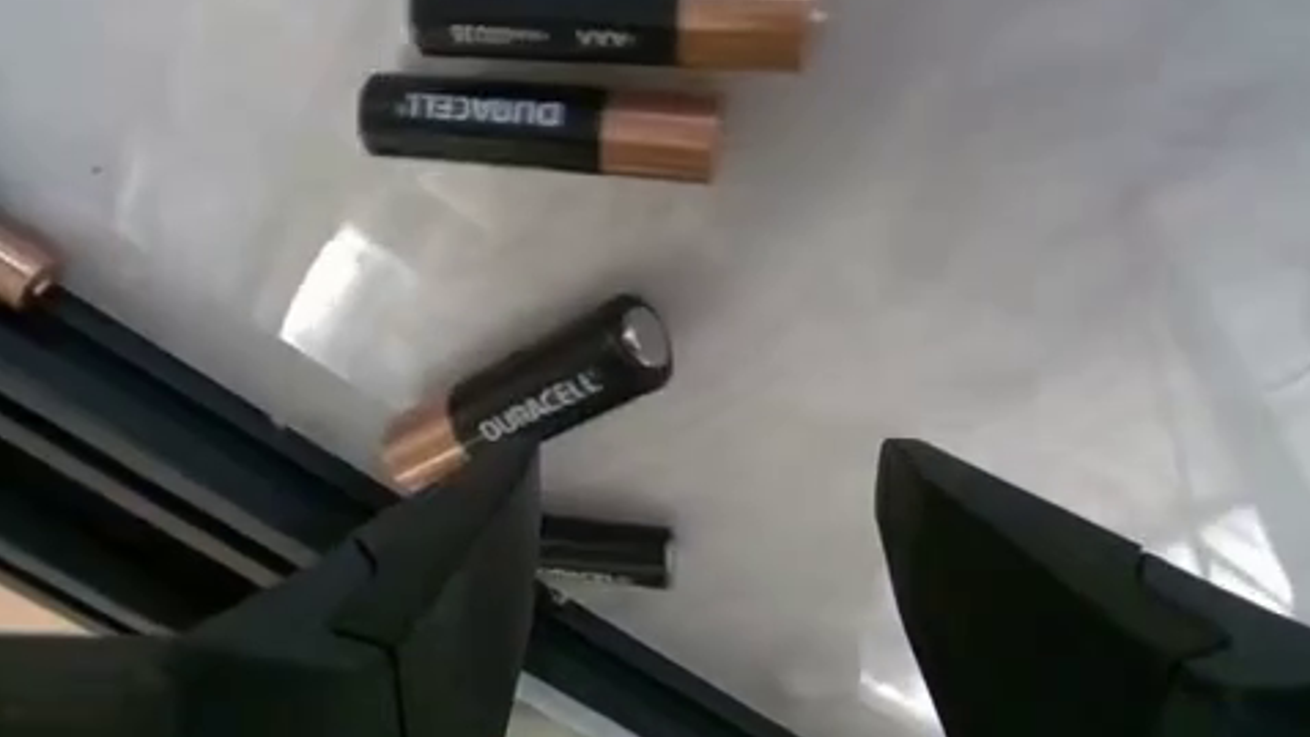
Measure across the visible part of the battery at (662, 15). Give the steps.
Actual size ≈ 4.3 cm
Endpoints: (409, 4), (817, 23)
Size in the image = √((817 - 409)² + (23 - 4)²) = 408 px
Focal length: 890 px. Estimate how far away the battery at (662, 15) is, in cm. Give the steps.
Distance from the camera = focal length · actual size / size in the image = 890 · 4.3 / 408 = 9.4 cm
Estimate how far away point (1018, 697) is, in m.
0.07
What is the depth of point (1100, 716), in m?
0.06
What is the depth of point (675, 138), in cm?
9.7
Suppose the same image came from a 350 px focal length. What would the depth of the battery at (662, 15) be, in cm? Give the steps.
Distance from the camera = focal length · actual size / size in the image = 350 · 4.3 / 408 = 3.7 cm
